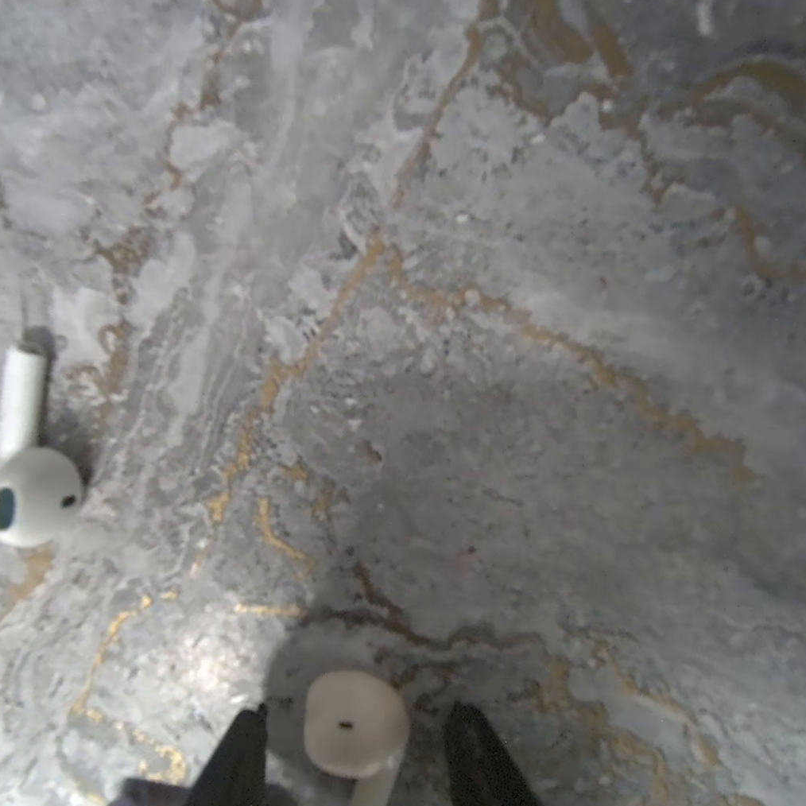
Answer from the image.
If the white earbud near (30,483) were nudged away from the picture's centre line, which way would it travel, left or right? Format: JSON
=> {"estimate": "left"}
Seen from the reverse side of a transparent slide of this photo, which side of the white earbud near (30,483) is the cream earbud near (354,720) on: right or left? Format: JSON
=> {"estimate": "left"}
